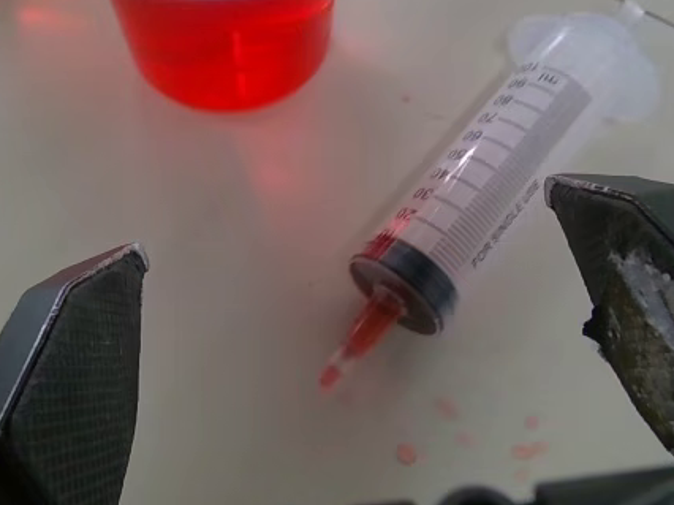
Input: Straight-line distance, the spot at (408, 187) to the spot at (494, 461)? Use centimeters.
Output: about 9.2 centimeters
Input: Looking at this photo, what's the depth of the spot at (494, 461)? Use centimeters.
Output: about 18.8 centimeters
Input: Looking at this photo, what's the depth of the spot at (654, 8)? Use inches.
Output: about 11.0 inches
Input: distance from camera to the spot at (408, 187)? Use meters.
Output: about 0.224 meters
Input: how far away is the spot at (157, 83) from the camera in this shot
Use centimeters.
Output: about 22.4 centimeters
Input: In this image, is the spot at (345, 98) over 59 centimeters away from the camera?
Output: no
